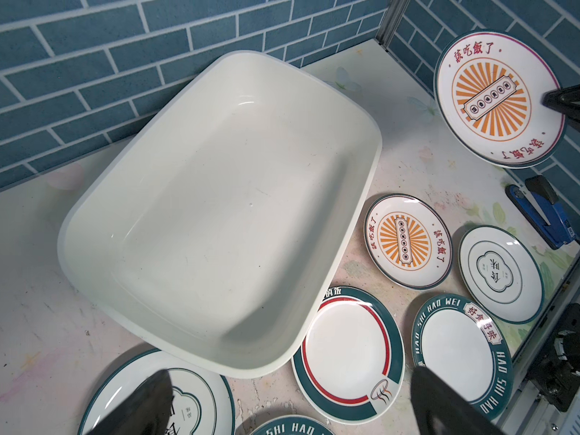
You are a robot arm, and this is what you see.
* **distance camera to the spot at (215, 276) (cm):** 37.0
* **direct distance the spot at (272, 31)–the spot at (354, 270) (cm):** 46.9
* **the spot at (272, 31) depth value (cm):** 51.9
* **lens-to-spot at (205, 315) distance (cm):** 34.7
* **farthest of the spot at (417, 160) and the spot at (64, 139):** spot at (417, 160)
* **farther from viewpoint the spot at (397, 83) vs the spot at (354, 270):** spot at (397, 83)
